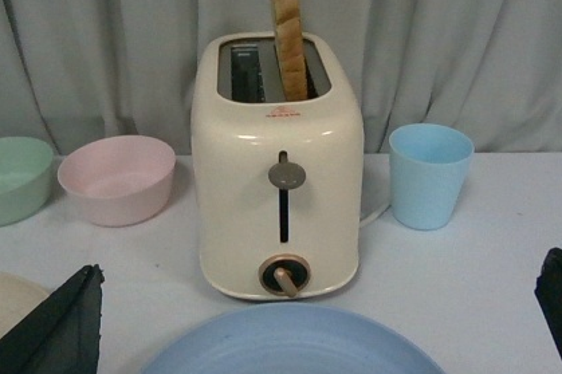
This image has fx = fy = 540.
[request] is the blue cup thinner than 11 centimeters across
[reply] Yes.
[request] Check whether the width of the small pink bowl is under 7 centimeters.
[reply] No.
[request] What is the length of the blue cup at its widest or tallest, whichever is longer?
[reply] around 9.9 centimeters
[request] Where along the depth axis is the small pink bowl, counting from the camera?
[reply] 57.2 centimeters from the camera.
